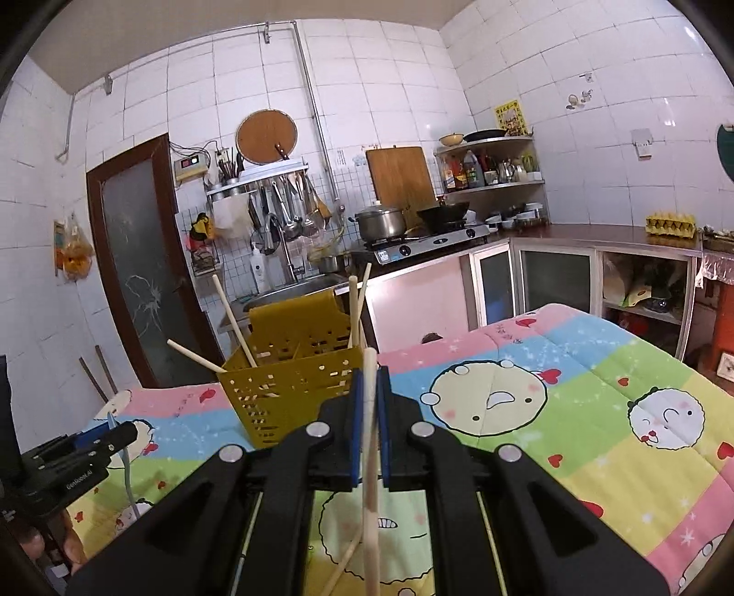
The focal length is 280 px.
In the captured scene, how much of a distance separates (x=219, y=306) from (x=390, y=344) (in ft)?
3.27

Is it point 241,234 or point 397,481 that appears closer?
point 397,481

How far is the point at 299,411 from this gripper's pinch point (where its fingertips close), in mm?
167

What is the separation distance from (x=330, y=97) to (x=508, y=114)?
130.0cm

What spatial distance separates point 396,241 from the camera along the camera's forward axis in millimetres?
1375

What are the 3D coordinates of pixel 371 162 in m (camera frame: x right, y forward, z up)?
(0.025, 1.651, 0.885)

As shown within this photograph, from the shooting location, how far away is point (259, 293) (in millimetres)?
1492

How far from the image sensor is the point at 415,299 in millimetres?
1340

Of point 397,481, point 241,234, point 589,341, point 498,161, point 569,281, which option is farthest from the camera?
point 498,161

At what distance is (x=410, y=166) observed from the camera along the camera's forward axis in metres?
1.75

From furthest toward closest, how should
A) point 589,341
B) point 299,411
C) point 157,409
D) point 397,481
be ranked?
point 157,409, point 589,341, point 299,411, point 397,481

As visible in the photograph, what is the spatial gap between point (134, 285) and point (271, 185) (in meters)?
1.04

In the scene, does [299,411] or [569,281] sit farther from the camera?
[569,281]

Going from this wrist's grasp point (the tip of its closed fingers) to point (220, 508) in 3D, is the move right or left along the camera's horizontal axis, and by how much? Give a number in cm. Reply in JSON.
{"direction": "left", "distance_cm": 3.4}

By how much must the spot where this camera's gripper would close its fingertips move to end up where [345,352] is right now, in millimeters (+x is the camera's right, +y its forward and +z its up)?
(-21, 116, -9)

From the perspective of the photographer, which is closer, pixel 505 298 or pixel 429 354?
pixel 429 354

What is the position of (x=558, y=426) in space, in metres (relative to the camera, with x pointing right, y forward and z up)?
(0.189, 0.213, -0.125)

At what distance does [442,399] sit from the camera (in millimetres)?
324

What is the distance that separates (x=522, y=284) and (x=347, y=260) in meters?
1.01

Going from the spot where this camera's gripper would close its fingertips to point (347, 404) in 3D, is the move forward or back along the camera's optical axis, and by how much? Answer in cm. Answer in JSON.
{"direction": "back", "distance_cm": 3.7}

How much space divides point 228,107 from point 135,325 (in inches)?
57.10

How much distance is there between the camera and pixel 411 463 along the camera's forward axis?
67 millimetres

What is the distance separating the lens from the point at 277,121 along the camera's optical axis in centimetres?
138.5

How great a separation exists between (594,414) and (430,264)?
3.559 feet

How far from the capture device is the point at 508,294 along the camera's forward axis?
1508mm

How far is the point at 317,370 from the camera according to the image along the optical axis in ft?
0.82

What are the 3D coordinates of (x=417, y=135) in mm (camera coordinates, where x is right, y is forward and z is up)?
(353, 1753, 1187)
